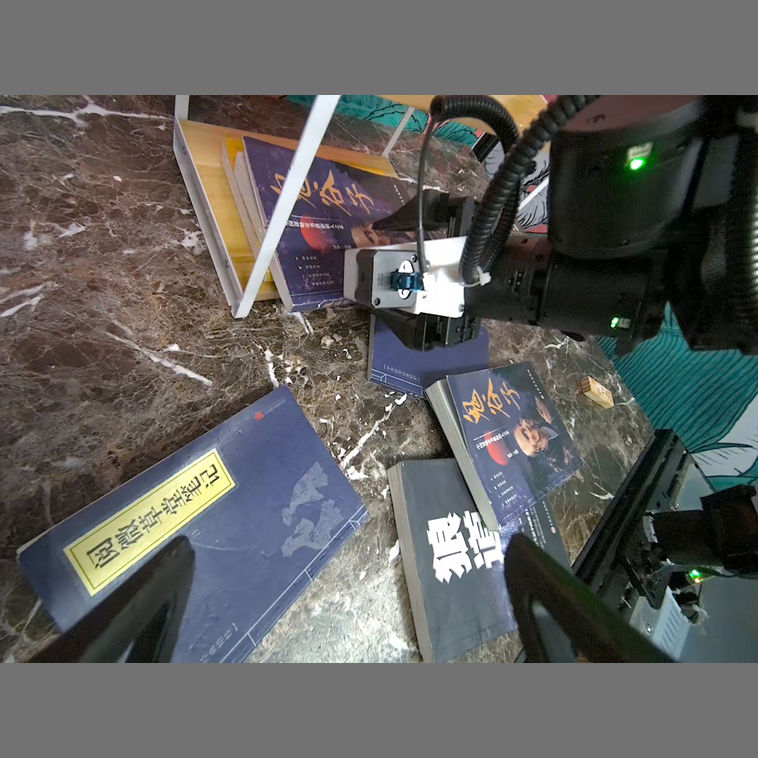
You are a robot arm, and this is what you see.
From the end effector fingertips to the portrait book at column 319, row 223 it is 10.7 inches.
